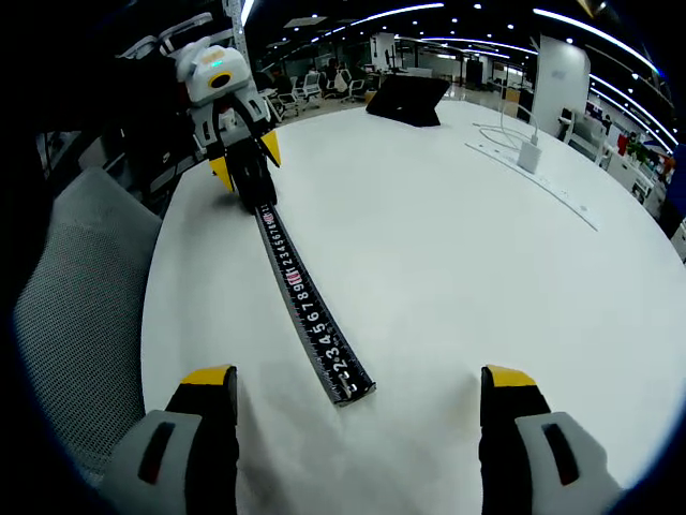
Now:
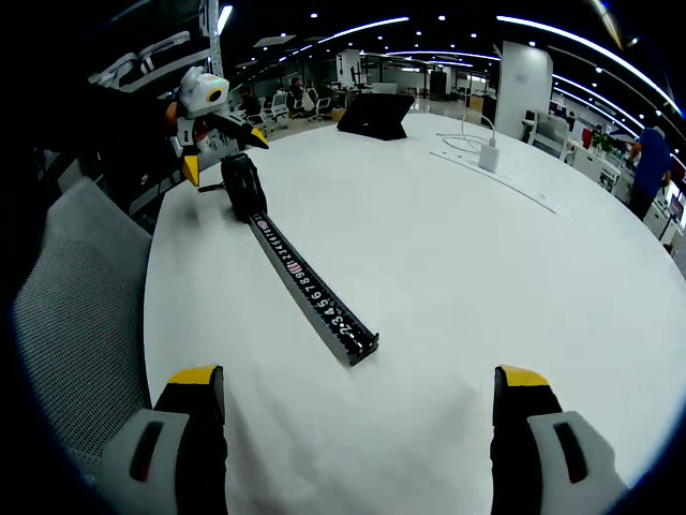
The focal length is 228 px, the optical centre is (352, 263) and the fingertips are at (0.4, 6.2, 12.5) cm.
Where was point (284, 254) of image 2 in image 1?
[285, 258]
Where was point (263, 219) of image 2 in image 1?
[270, 211]
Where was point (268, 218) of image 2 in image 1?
[275, 211]
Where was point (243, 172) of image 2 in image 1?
[248, 160]
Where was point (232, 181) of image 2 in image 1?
[236, 170]
